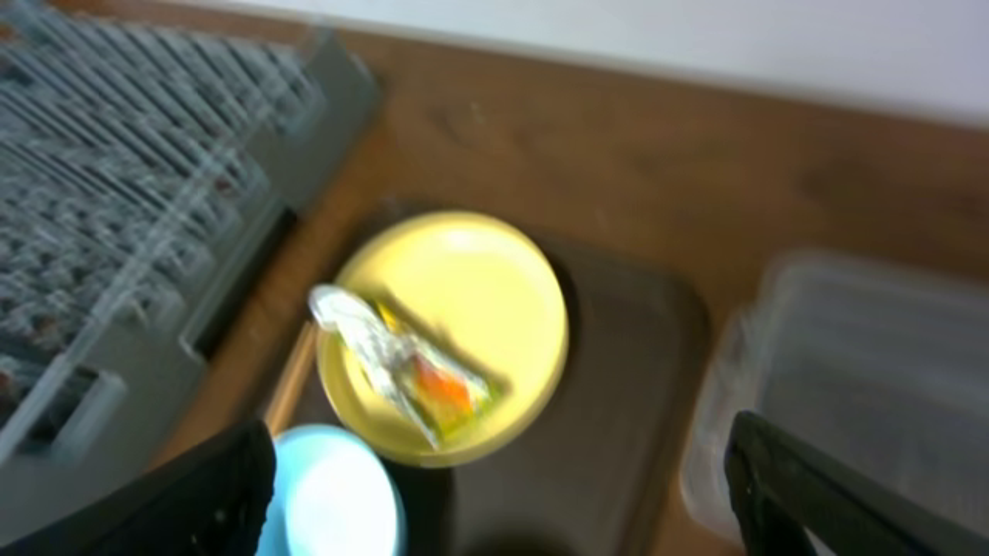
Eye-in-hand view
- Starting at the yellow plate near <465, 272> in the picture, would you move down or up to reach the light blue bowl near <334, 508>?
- down
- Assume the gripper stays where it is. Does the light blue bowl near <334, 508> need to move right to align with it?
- yes
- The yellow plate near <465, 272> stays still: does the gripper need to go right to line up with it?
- no
